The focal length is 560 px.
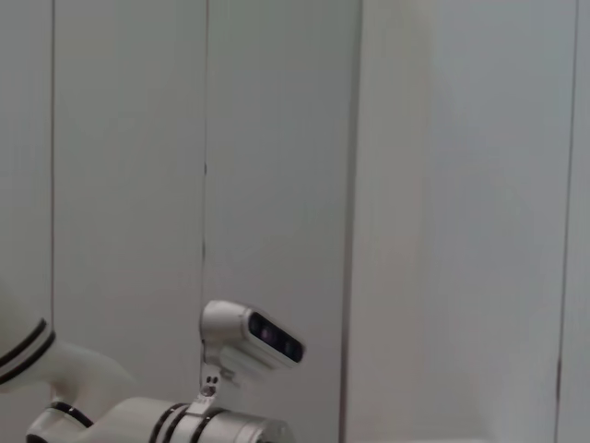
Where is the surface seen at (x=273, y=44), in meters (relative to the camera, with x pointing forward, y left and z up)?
(1.290, 0.064, 0.411)

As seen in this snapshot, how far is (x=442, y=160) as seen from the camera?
0.839 m

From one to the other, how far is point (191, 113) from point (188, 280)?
379 mm

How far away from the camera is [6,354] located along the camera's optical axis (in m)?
0.438

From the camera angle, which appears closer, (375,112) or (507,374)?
(507,374)

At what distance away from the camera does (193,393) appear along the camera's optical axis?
1.276m

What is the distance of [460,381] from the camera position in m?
0.804

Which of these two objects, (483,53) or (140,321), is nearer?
(483,53)

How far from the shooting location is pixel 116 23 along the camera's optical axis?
4.146 ft

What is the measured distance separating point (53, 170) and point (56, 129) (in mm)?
91

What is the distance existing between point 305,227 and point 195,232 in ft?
0.828

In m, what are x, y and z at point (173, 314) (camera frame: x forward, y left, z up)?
(1.275, 0.290, -0.207)

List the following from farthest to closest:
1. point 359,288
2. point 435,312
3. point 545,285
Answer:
point 359,288, point 435,312, point 545,285

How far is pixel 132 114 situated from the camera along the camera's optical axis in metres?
1.268

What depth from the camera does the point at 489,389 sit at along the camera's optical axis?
0.731 meters

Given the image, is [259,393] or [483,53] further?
[259,393]

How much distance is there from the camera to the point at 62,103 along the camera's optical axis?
1256 mm

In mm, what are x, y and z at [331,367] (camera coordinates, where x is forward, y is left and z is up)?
(1297, -70, -335)

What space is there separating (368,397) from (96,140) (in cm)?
81.5

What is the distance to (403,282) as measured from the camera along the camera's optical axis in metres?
0.986

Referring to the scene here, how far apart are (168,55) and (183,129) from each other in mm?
169

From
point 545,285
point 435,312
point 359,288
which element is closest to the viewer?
point 545,285

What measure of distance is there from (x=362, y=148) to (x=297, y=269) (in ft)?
1.049
